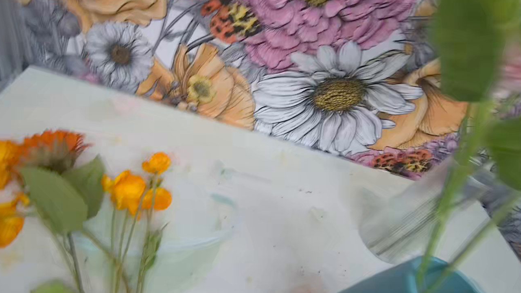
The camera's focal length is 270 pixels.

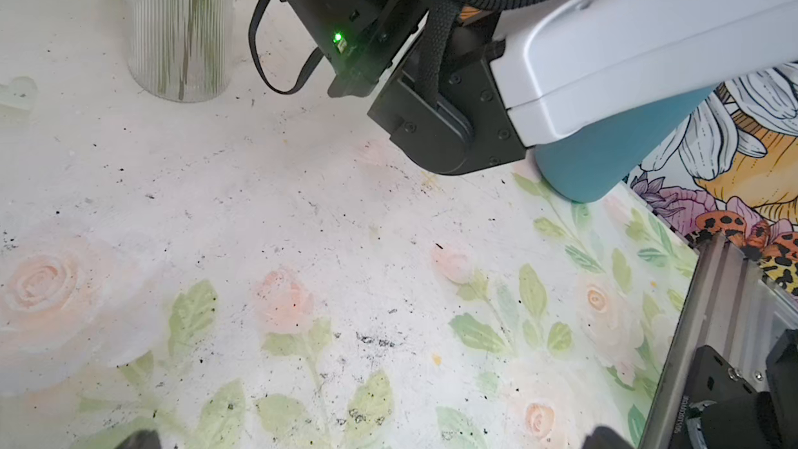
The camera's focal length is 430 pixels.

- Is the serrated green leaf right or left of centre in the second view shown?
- left
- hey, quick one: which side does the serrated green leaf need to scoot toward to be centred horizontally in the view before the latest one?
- right
